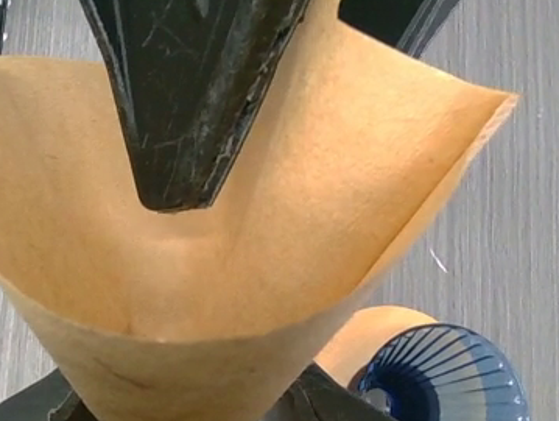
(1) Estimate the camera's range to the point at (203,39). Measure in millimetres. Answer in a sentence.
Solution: Measured from the camera, the point at (203,39) is 95 millimetres away.
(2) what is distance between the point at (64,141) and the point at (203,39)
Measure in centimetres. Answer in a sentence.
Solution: Going straight from the point at (64,141) to the point at (203,39) covers 3.2 centimetres.
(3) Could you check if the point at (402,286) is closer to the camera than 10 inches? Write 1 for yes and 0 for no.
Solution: 0
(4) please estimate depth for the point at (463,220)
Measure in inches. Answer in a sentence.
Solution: From the lens, the point at (463,220) is about 21.7 inches away.
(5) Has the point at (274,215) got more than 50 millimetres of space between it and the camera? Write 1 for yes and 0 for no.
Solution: 1
